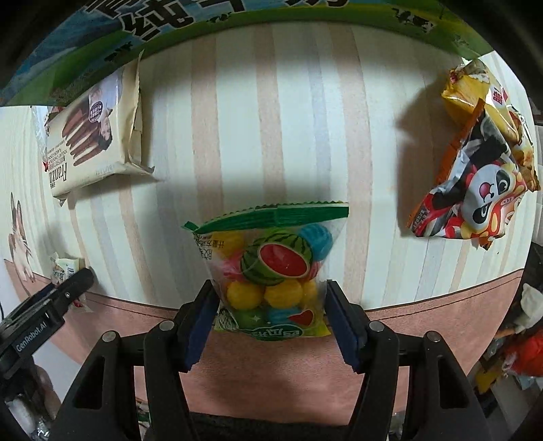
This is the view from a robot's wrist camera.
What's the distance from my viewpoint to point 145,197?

Roughly 11.8 centimeters

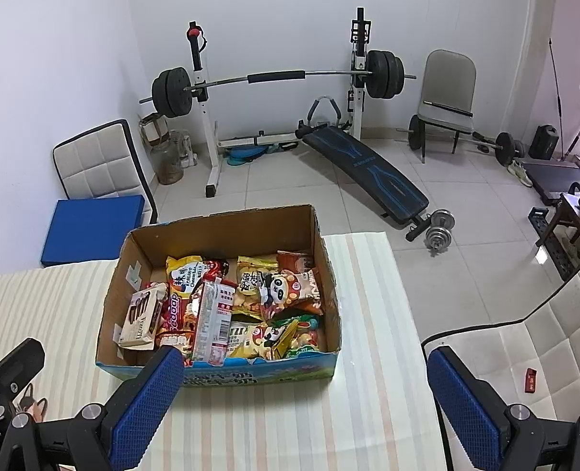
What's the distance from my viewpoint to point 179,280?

Roughly 46.2 centimeters

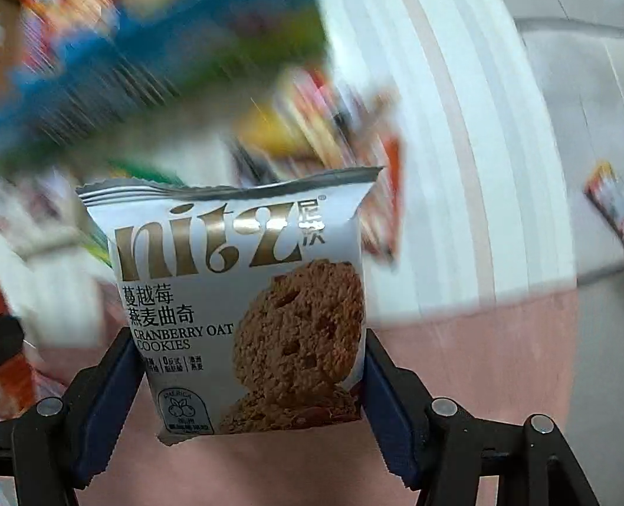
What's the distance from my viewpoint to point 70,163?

Roughly 27.0 centimeters

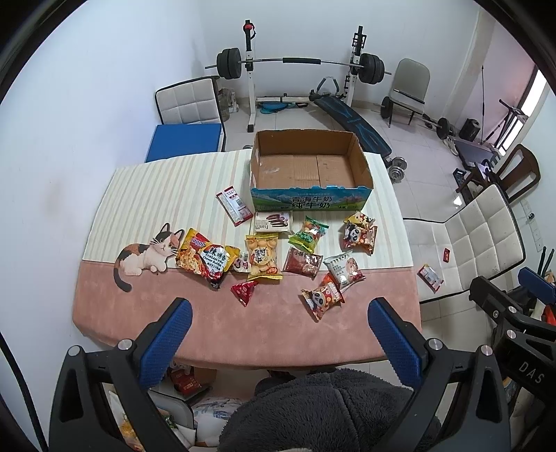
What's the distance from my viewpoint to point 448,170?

Roughly 151.9 centimeters

